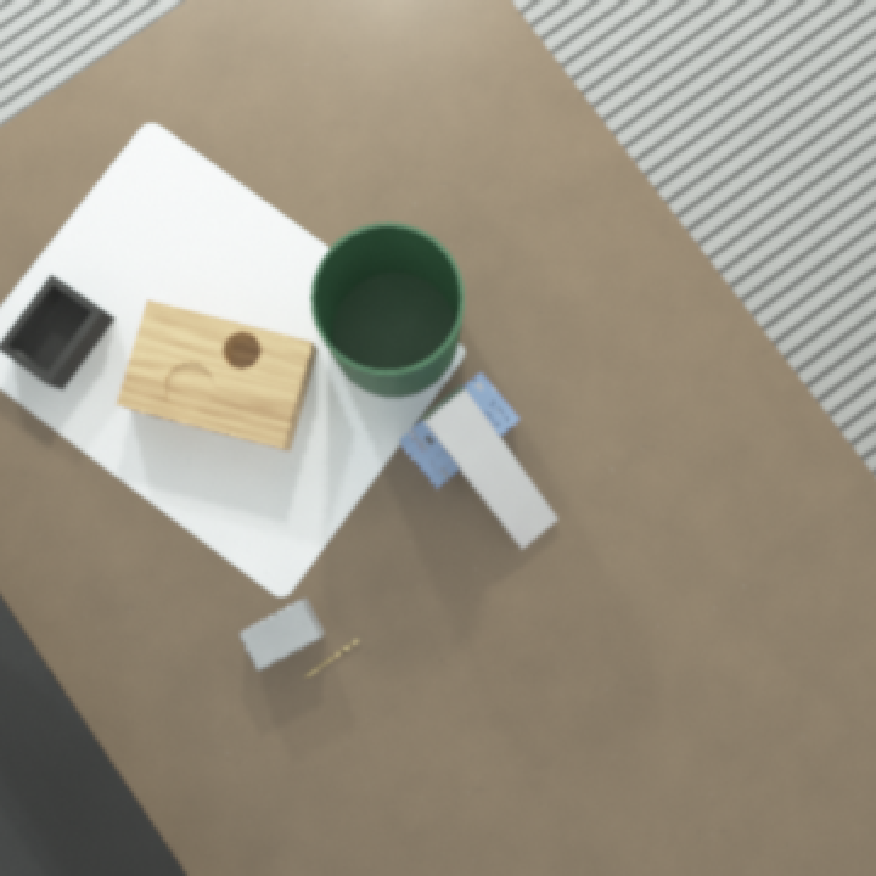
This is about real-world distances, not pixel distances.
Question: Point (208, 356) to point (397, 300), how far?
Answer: 20.3 cm.

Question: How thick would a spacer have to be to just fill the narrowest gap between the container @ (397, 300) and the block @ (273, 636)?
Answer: 21.9 cm.

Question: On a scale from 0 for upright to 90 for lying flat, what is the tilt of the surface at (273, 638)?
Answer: 90°.

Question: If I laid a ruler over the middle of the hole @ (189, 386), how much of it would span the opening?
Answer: 5.0 cm.

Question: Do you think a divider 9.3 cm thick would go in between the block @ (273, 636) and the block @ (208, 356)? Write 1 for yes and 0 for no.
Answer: 1

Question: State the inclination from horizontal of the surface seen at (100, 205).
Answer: 0°.

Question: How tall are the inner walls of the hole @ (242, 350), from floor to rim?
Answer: 3.7 cm.

